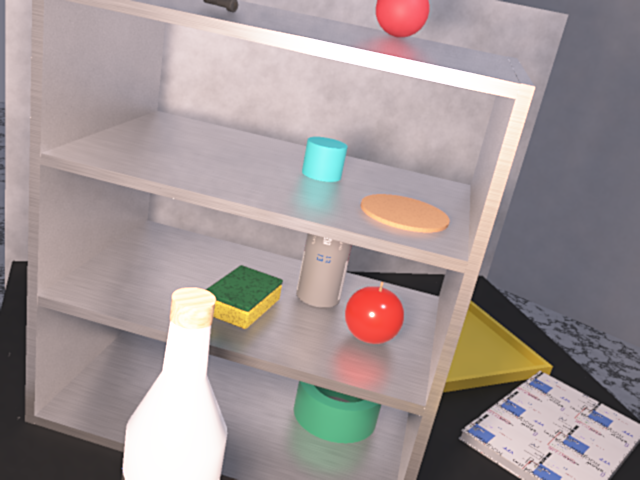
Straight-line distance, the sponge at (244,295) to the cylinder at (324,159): 16.8 cm.
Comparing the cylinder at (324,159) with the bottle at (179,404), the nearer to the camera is the bottle.
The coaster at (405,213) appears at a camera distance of 65.1 cm.
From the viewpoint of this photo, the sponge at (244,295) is 71.4 cm away.
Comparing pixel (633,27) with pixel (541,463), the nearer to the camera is pixel (541,463).
